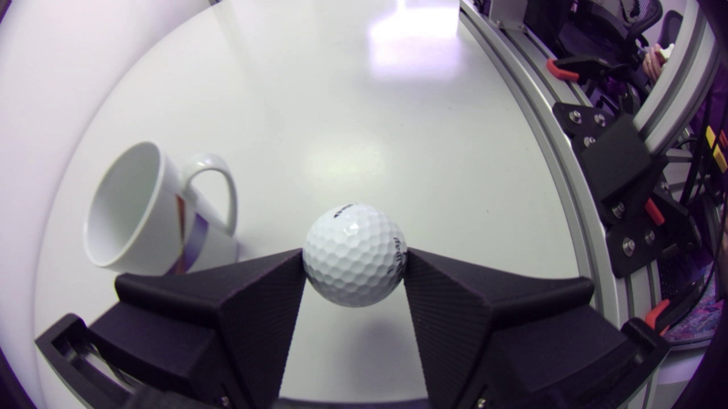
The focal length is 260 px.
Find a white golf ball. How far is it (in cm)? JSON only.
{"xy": [354, 255], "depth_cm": 11.3}
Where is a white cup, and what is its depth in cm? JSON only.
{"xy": [149, 211], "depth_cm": 9.2}
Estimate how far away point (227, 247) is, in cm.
16.3
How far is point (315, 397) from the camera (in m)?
0.124
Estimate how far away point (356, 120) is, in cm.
23.8
